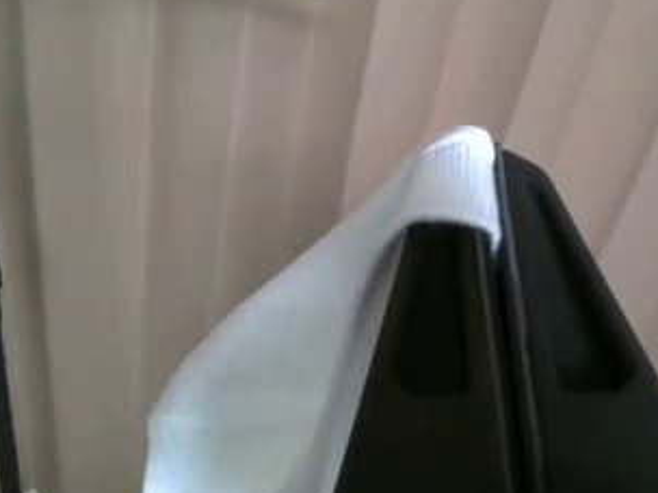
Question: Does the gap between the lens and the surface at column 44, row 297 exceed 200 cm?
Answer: No

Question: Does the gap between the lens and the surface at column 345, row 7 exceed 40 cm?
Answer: Yes

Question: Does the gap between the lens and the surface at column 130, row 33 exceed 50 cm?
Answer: Yes

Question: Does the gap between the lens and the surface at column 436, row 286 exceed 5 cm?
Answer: Yes

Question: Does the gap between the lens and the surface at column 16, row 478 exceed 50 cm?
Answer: Yes

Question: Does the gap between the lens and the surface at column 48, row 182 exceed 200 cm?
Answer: No

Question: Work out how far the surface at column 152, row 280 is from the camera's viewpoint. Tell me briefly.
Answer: 105.1 cm, roughly.

